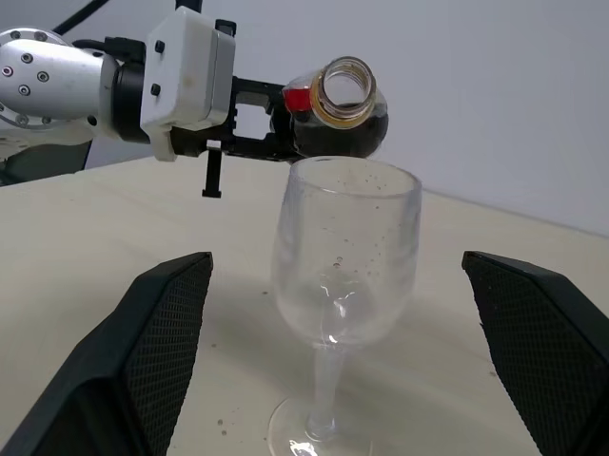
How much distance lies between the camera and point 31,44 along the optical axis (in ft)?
0.69

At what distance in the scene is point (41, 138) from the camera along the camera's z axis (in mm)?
228

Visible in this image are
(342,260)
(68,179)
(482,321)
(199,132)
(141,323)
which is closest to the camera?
(141,323)

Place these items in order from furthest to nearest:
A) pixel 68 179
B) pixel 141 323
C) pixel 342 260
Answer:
pixel 68 179 → pixel 342 260 → pixel 141 323

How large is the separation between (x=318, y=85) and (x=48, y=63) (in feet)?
0.51

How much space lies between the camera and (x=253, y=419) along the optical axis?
0.801 ft

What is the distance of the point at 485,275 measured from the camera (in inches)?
3.64

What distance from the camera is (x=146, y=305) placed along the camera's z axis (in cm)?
6.8

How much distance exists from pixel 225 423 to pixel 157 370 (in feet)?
0.66

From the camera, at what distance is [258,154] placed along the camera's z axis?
0.802ft

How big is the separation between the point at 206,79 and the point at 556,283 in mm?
159

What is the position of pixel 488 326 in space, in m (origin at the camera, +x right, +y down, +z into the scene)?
(0.046, 0.024, 0.091)

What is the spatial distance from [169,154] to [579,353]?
0.706 ft

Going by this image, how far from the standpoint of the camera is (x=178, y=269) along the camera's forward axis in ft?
0.27

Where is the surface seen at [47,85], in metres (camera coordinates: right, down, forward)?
(-0.144, -0.082, 0.209)

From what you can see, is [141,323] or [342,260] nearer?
[141,323]

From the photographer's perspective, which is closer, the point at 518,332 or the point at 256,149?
the point at 518,332

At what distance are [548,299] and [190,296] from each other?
0.07 metres

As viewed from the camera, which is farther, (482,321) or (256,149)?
(256,149)

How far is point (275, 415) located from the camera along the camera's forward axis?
24.8 centimetres

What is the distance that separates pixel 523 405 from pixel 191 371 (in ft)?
0.23

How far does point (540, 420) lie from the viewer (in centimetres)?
7.1

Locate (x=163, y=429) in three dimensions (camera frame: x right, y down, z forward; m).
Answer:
(-0.025, 0.037, 0.068)
